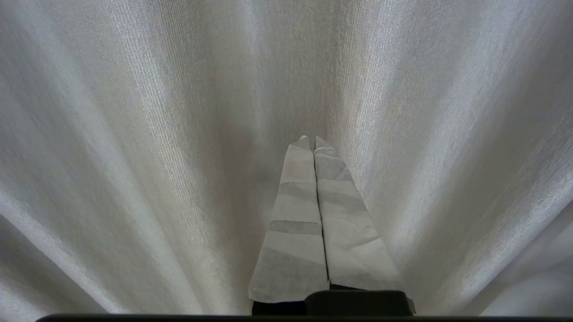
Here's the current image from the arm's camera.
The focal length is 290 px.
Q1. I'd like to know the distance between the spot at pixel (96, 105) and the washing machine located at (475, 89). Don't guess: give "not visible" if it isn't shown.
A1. not visible

Q2. Estimate how far from the lens the curtain located at (156, 148) is. Don't guess: give "not visible" if it isn't shown.
A2. approx. 53.0 cm

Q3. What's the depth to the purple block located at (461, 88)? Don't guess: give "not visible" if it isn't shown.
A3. not visible

